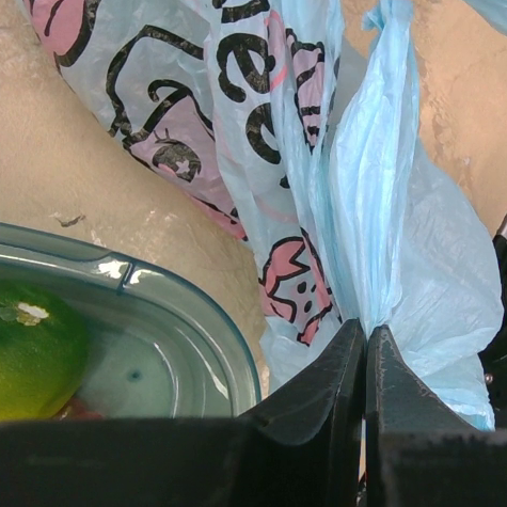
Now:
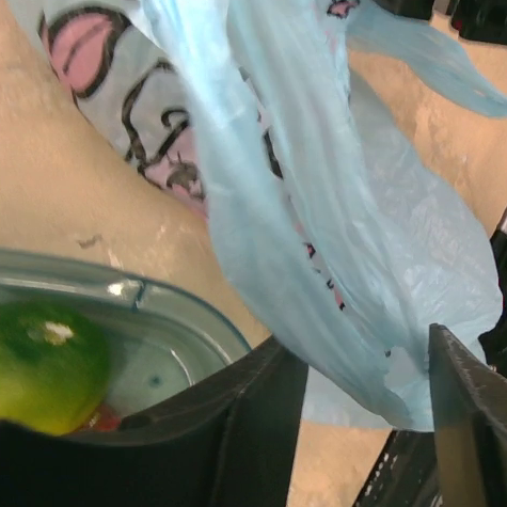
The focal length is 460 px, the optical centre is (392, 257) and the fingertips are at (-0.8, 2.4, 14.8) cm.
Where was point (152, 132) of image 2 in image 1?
[138, 105]
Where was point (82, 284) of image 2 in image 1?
[63, 261]
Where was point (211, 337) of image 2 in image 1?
[203, 327]
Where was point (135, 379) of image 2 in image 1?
[112, 372]
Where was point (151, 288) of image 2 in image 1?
[139, 270]
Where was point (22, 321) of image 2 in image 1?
out of view
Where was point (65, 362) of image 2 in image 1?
[38, 346]
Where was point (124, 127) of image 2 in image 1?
[108, 97]
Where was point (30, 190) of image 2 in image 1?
[9, 161]
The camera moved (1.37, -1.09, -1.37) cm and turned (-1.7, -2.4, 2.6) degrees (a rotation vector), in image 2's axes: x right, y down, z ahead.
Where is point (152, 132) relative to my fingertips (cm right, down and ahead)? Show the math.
In image 1: (138, 105)
Lens distortion: small
With the camera's turn undone = (138, 105) rotated by (1.7, 2.4, -2.6) degrees = (153, 104)
Disparity in y = 104 - 132 = -28 px
Pixels from centre = 104 - 257 = -153 px
Depth = (focal length * move down - pixels from centre * move ahead) / disparity = (460 * (-1.09) - (-153) * (-1.37)) / (-28) = (-501.4 - 209.61) / (-28) = -711.01 / (-28) = 25.4 cm
Right of the camera = (x - centre x) * depth / focal length = (152 - 392) * 25.4 / 460 = -13.3 cm
Down from the camera = (y - centre y) * depth / focal length = (132 - 257) * 25.4 / 460 = -6.9 cm
From the fingertips = (right, down, depth) - fingertips = (-13.3, -6.9, 25.4) - (-0.8, 2.4, 14.8) = (-12.5, -9.3, 10.6) cm
If I closed now, would that point be between the fingertips? no
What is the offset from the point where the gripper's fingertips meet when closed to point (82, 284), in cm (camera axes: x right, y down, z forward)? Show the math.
In image 1: (63, 261)
Lens distortion: small
With the camera's turn undone = (63, 261) rotated by (1.7, 2.4, -2.6) degrees = (92, 262)
Disparity in y = 262 - 284 = -22 px
Pixels from centre = 262 - 257 = 5 px
Depth = (focal length * move down - pixels from centre * move ahead) / disparity = (460 * (-1.09) - 5 * (-1.37)) / (-22) = (-501.4 - (-6.85)) / (-22) = -494.55 / (-22) = 22.5 cm
Right of the camera: about -15.4 cm
Down from the camera: about 1.4 cm
From the fingertips = (right, down, depth) - fingertips = (-15.4, 1.4, 22.5) - (-0.8, 2.4, 14.8) = (-14.6, -1.0, 7.7) cm
If I closed now, would that point be between the fingertips? no
